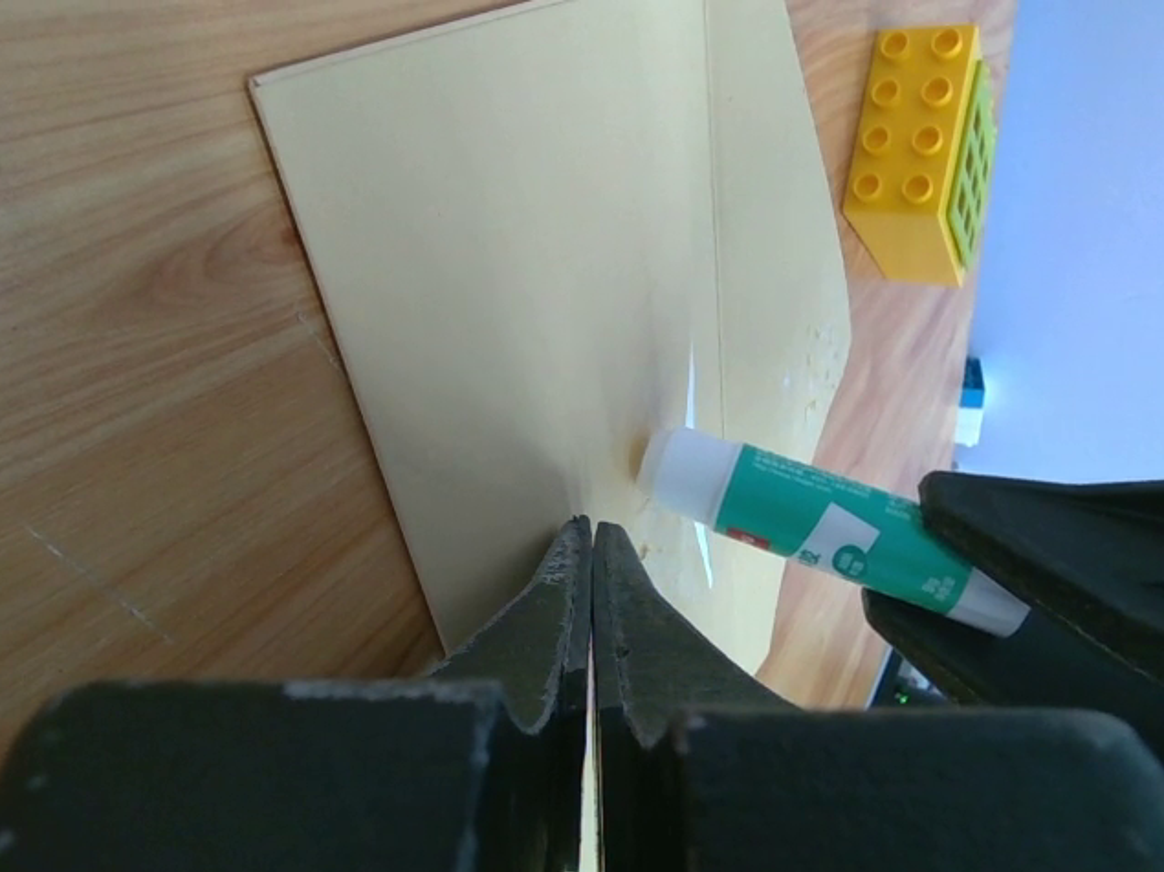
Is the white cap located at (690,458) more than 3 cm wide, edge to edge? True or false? False
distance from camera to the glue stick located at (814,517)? 15.0 cm.
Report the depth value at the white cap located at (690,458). The camera is 15.7 cm from the white cap located at (690,458).
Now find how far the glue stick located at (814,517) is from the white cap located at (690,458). The distance is about 2.6 cm.
